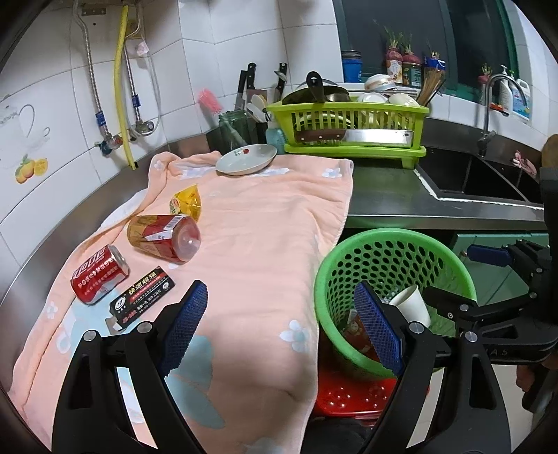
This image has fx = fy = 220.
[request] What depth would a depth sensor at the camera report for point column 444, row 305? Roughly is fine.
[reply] 12 cm
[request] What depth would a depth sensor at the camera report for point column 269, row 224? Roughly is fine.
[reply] 37 cm
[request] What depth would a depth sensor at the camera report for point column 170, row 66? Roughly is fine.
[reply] 49 cm
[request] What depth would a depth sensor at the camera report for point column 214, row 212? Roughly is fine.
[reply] 43 cm
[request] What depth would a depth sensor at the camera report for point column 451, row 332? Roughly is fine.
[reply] 25 cm
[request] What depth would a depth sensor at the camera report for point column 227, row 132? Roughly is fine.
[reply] 67 cm
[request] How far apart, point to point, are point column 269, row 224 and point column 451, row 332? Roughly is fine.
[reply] 39 cm
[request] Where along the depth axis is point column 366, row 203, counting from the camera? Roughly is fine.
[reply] 40 cm
